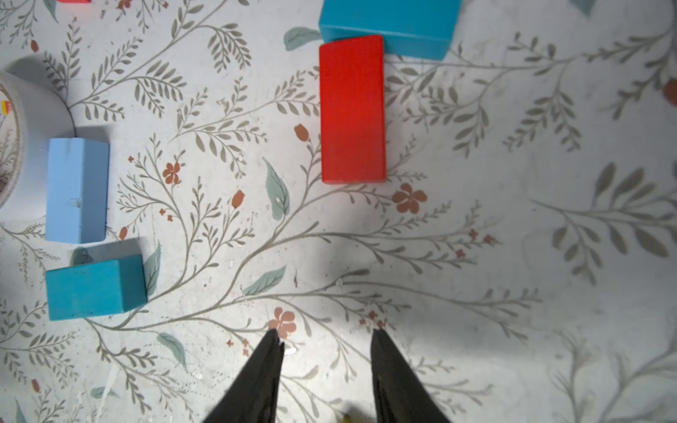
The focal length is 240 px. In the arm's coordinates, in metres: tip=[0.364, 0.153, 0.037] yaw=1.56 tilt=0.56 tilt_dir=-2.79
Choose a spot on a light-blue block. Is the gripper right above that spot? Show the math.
Light-blue block: pixel (78, 157)
Going straight down, the gripper lands at: (341, 316)
Error right in the picture ≈ -0.158 m
Error up in the picture ≈ 0.080 m
Picture right, in the arm's axes = (cos(yaw), sin(yaw)) = (cos(1.56), sin(1.56)) = (0.011, 1.000)
Picture up, in the arm's axes = (-sin(yaw), cos(yaw)) = (-1.000, 0.011)
Move = error right * picture right + error up * picture up = -0.158 * (0.011, 1.000) + 0.080 * (-1.000, 0.011) = (-0.082, -0.157) m
Target = tip + move = (0.364, 0.153) + (-0.082, -0.157) = (0.282, -0.004) m
Length of the move = sqrt((-0.082)^2 + (-0.157)^2) = 0.177 m
Lined up (within 0.02 m)? 0.177 >= 0.02, so no
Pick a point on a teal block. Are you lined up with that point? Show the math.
Teal block: pixel (414, 25)
Going straight down, the gripper lands at: (341, 316)
Error right in the picture ≈ 0.035 m
Error up in the picture ≈ 0.124 m
Picture right, in the arm's axes = (cos(yaw), sin(yaw)) = (cos(1.56), sin(1.56)) = (0.011, 1.000)
Picture up, in the arm's axes = (-sin(yaw), cos(yaw)) = (-1.000, 0.011)
Move = error right * picture right + error up * picture up = 0.035 * (0.011, 1.000) + 0.124 * (-1.000, 0.011) = (-0.124, 0.036) m
Target = tip + move = (0.364, 0.153) + (-0.124, 0.036) = (0.240, 0.189) m
Length of the move = sqrt((-0.124)^2 + 0.036^2) = 0.129 m
Lined up (within 0.02 m)? 0.129 >= 0.02, so no
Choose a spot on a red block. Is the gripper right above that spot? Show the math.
Red block: pixel (351, 59)
Going straight down, the gripper lands at: (341, 316)
Error right in the picture ≈ 0.008 m
Error up in the picture ≈ 0.114 m
Picture right, in the arm's axes = (cos(yaw), sin(yaw)) = (cos(1.56), sin(1.56)) = (0.011, 1.000)
Picture up, in the arm's axes = (-sin(yaw), cos(yaw)) = (-1.000, 0.011)
Move = error right * picture right + error up * picture up = 0.008 * (0.011, 1.000) + 0.114 * (-1.000, 0.011) = (-0.114, 0.009) m
Target = tip + move = (0.364, 0.153) + (-0.114, 0.009) = (0.250, 0.162) m
Length of the move = sqrt((-0.114)^2 + 0.009^2) = 0.114 m
Lined up (within 0.02 m)? 0.114 >= 0.02, so no
